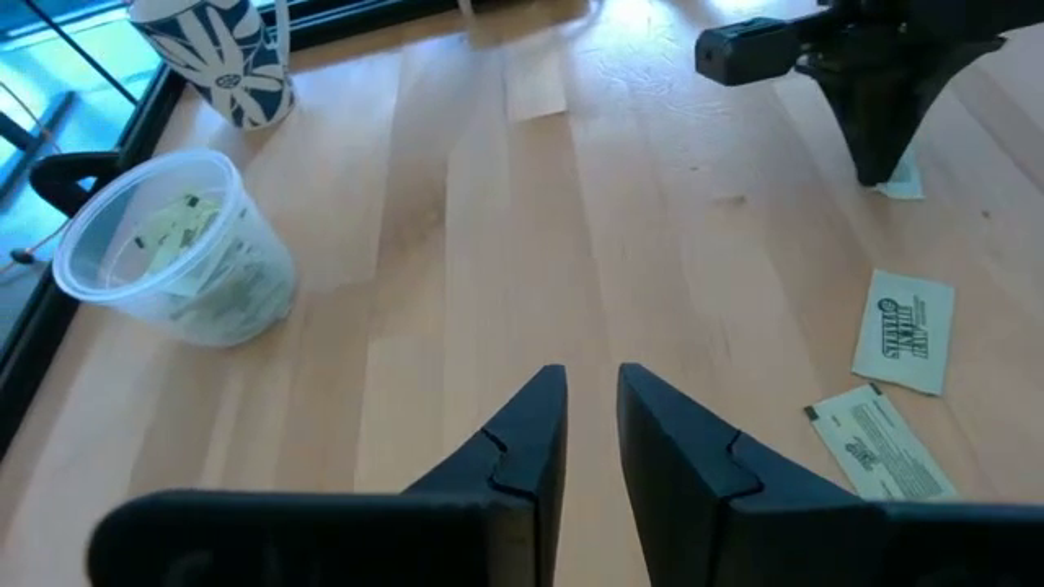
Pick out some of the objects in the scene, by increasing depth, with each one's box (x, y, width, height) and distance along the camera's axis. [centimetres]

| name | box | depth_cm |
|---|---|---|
| clear plastic container | [52, 150, 243, 197] | 29.9 |
| blue and white mug | [129, 0, 165, 129] | 40.1 |

